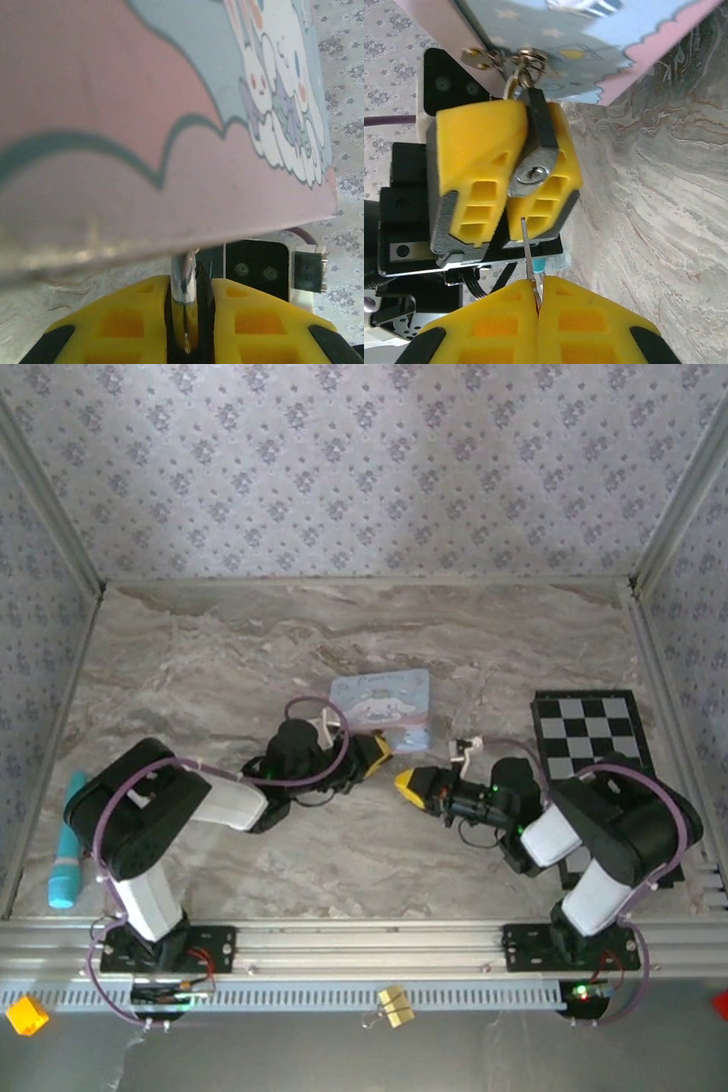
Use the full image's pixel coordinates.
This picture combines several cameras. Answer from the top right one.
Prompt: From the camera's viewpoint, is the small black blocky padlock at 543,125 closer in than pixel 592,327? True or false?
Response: False

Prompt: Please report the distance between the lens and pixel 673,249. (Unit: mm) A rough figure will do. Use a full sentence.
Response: The camera is separated from pixel 673,249 by 176 millimetres.

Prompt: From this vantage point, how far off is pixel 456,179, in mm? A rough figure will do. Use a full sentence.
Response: Pixel 456,179 has a depth from the camera of 94 millimetres.

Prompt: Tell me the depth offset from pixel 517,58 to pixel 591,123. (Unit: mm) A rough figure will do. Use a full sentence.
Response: The offset in depth of pixel 591,123 relative to pixel 517,58 is 183 millimetres.

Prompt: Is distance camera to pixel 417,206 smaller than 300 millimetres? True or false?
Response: True

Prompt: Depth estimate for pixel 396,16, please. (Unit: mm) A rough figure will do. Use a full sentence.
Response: Along the camera's viewing axis, pixel 396,16 is 670 millimetres out.

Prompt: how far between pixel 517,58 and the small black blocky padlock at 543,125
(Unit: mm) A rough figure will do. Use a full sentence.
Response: Taking depth into account, pixel 517,58 and the small black blocky padlock at 543,125 are 34 millimetres apart.

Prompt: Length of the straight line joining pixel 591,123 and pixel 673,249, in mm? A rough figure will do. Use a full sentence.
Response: A straight line from pixel 591,123 to pixel 673,249 would be 155 millimetres long.

